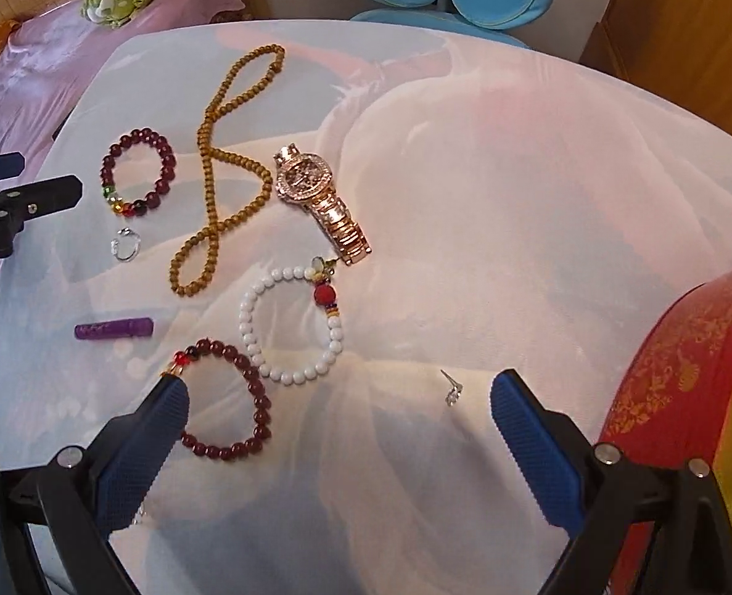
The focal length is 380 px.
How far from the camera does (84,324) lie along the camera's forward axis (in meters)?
0.191

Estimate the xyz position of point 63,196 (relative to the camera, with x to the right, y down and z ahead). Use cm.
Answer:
(-15.9, -5.1, 14.7)

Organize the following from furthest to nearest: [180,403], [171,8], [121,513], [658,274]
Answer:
[171,8] → [658,274] → [180,403] → [121,513]

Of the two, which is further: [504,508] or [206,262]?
[206,262]

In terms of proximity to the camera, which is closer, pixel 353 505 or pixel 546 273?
pixel 353 505

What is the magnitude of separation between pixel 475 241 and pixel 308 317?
9.5 centimetres

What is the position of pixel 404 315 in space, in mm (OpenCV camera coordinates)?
(19, 9, 184)

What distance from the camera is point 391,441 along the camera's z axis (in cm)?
16.9

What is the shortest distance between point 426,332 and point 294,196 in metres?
0.098

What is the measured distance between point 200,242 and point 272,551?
0.570 feet

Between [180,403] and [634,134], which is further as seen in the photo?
[634,134]

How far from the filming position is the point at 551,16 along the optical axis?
80.8 cm

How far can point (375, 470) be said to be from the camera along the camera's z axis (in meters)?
0.166

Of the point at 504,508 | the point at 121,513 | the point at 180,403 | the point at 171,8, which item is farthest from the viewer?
the point at 171,8

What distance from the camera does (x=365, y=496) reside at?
163 millimetres

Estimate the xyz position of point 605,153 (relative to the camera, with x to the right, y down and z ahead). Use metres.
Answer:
(0.161, -0.091, 0.200)

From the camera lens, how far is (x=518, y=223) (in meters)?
0.192

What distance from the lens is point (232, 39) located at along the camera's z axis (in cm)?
24.1

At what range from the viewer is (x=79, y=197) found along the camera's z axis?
0.521ft

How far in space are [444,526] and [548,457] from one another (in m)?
0.104

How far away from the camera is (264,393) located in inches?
6.98

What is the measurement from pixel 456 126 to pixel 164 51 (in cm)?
26.2

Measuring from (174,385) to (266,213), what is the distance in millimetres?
121
